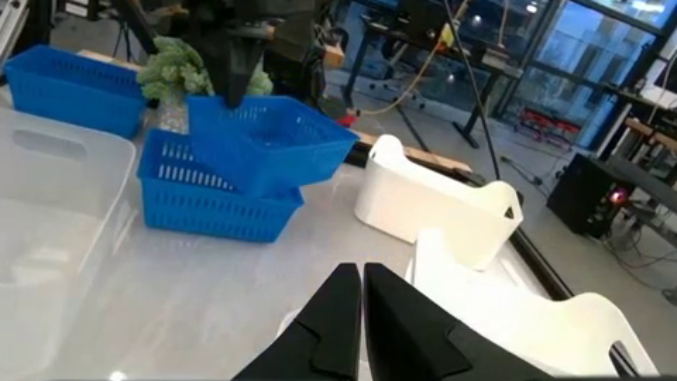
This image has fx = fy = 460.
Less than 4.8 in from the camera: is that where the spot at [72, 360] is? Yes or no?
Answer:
No.
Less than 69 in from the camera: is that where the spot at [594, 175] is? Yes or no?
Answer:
No.
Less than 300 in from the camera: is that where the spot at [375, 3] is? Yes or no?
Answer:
Yes.
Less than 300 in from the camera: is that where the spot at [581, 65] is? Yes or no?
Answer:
Yes.
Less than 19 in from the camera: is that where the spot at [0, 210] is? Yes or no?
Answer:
Yes.
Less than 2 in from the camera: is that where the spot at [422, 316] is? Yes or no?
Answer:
No.
